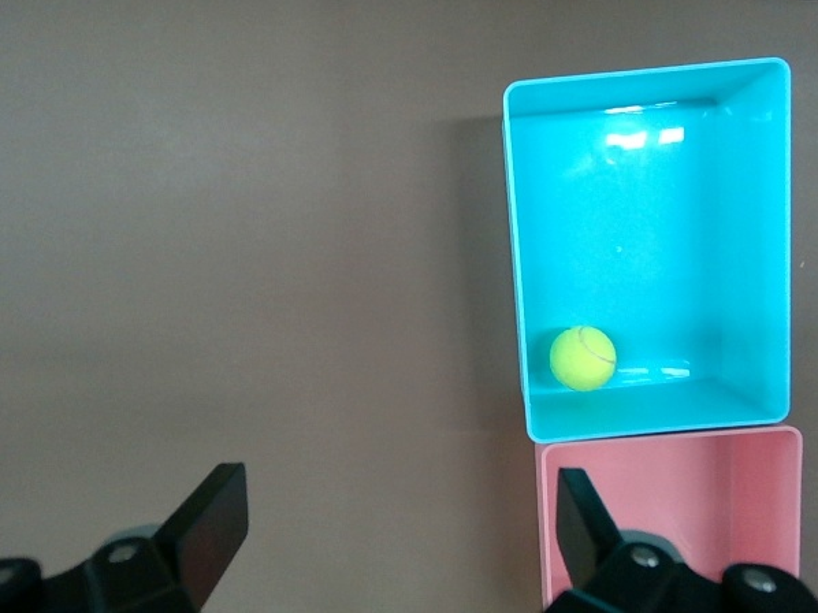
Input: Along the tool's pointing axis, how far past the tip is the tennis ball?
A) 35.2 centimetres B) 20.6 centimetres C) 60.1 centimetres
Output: A)
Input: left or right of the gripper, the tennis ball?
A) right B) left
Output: A)
